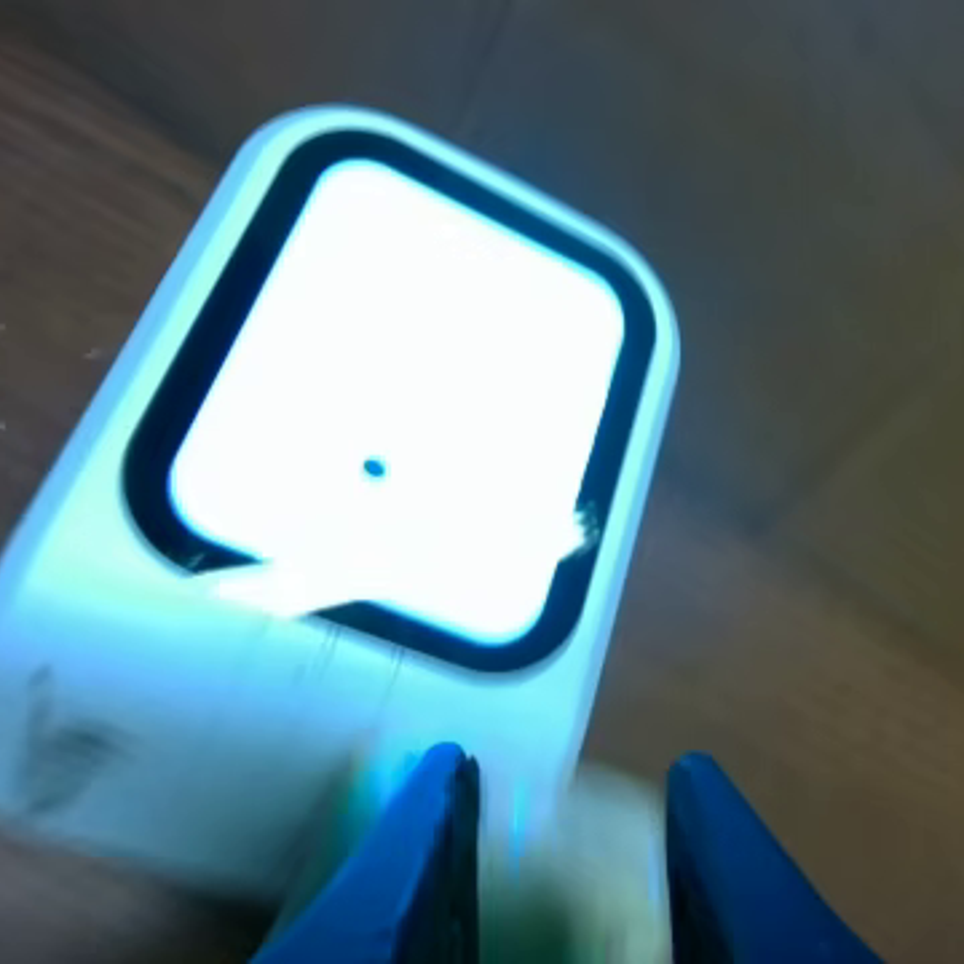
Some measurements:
the white scanner seen at column 303, row 587, width
Report lengths in inches.

3.4 inches

Measure the white scanner seen at column 303, row 587 for me, longest side. Report lengths in inches.

5.5 inches

